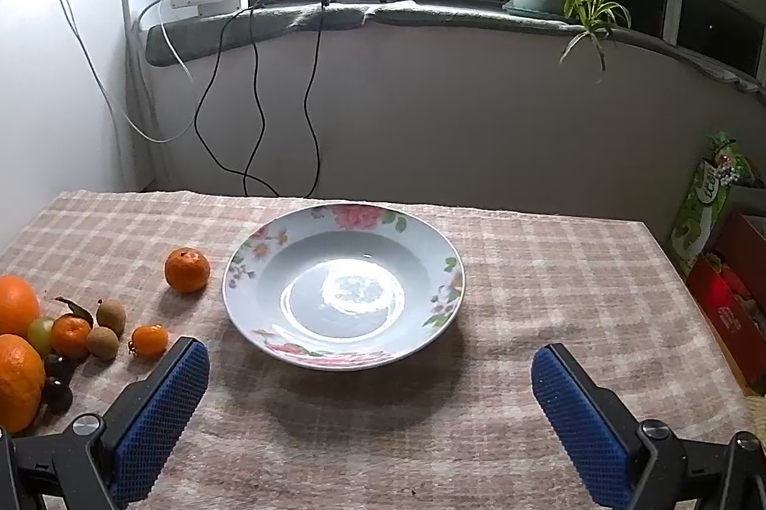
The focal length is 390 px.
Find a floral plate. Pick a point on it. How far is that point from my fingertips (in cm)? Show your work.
Where the fingertips would meet: pixel (371, 339), depth ≈ 12.9 cm
Floral plate: pixel (331, 285), depth ≈ 31.1 cm
Ahead = object depth − fingertip depth = 31.1 − 12.9 = 18.2 cm
Right of the fingertips ≈ -3.0 cm
Down from the fingertips ≈ 0.7 cm
Total distance = √(ahead² + right² + down²) = √(18.2² + (-3.0)² + 0.7²) = 18.5 cm
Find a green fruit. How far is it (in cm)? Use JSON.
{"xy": [39, 334], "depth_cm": 22.9}
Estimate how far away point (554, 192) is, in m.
0.70
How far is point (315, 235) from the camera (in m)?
0.34
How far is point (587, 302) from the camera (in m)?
0.29
